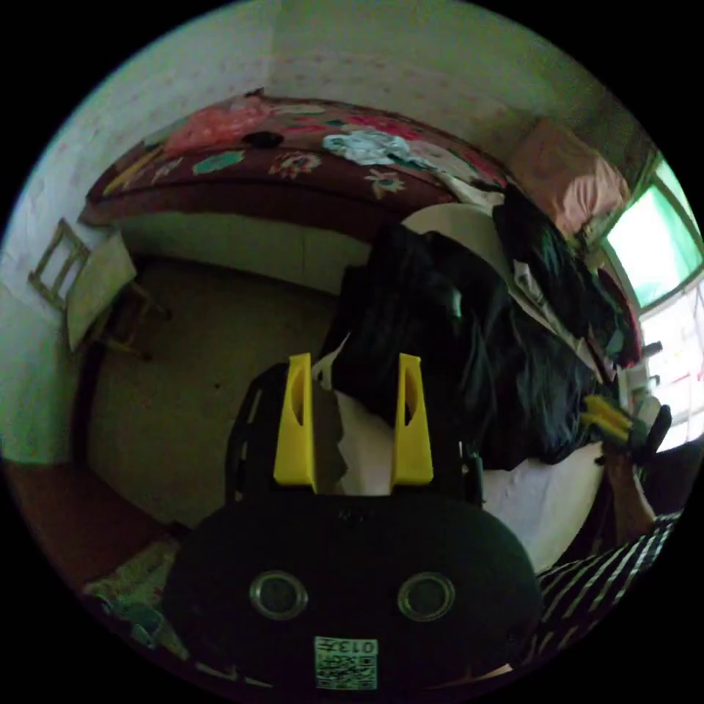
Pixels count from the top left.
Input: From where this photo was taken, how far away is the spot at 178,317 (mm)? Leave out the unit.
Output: 1166
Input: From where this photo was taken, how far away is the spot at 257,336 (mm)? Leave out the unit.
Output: 1251
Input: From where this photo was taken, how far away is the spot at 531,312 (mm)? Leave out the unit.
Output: 499
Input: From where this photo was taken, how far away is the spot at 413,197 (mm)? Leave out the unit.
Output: 684
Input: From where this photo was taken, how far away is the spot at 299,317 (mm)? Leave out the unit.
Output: 1340
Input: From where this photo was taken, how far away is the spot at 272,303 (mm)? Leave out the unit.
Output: 1328
